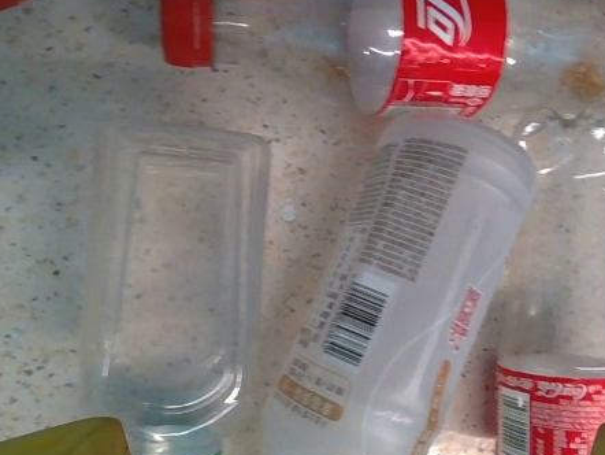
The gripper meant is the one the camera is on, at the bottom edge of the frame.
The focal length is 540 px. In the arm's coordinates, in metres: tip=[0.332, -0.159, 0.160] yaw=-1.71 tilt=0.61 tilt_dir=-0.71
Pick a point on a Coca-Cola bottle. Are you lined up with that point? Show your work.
Coca-Cola bottle: at (464, 41)
Spot straight below the gripper: (248, 350)
Error right in the picture ≈ 0.072 m
Error up in the picture ≈ 0.117 m
Picture right, in the arm's axes = (cos(yaw), sin(yaw)) = (cos(-1.71), sin(-1.71)) = (-0.139, -0.990)
Picture up, in the arm's axes = (-sin(yaw), cos(yaw)) = (0.990, -0.139)
Move = error right × picture right + error up × picture up = 0.072 × (-0.139, -0.990) + 0.117 × (0.990, -0.139) = (0.106, -0.088) m
Goal = tip + move = (0.332, -0.159) + (0.106, -0.088) = (0.438, -0.247) m
Distance to move = √(0.106² + (-0.088)²) = 0.138 m
Lined up (within 0.02 m)? 0.138 ≥ 0.02, so no
